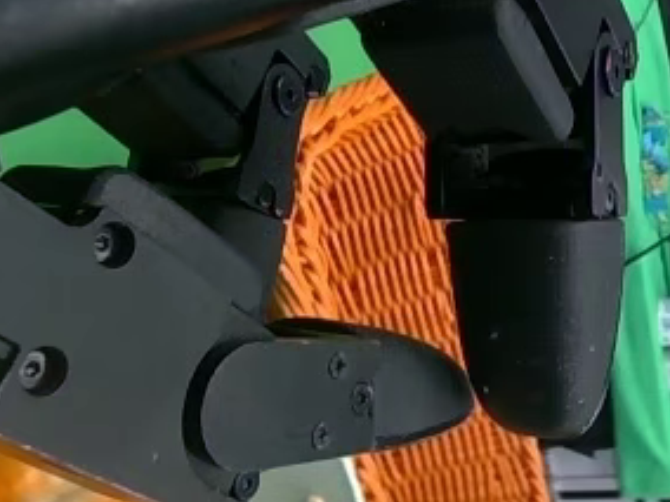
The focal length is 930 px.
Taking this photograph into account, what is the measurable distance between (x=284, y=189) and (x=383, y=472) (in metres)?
0.352

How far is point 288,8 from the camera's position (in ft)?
0.268

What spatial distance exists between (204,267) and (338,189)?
0.326 metres

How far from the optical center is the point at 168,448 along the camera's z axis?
0.103 meters

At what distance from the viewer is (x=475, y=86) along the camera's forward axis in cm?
11.9

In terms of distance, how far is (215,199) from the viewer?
128 millimetres

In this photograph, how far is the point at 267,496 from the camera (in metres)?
0.284

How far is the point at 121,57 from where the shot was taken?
7.4 centimetres

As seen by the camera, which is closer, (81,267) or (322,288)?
(81,267)

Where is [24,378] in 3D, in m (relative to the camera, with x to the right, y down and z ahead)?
(-0.027, 0.011, 0.090)

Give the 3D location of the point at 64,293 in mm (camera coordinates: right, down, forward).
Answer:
(-25, 4, 92)

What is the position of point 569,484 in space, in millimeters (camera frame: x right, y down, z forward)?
(260, 260, 1006)

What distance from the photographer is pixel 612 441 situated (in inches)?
37.81

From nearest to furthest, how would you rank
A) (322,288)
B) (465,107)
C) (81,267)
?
(81,267) → (465,107) → (322,288)

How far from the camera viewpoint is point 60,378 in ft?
0.306

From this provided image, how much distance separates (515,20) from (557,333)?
5.4 cm

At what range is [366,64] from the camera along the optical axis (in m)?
0.483

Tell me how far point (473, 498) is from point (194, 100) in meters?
0.384

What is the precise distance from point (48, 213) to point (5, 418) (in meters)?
0.020

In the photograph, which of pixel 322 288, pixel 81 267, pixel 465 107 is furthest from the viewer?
pixel 322 288

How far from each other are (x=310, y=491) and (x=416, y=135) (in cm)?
20.3
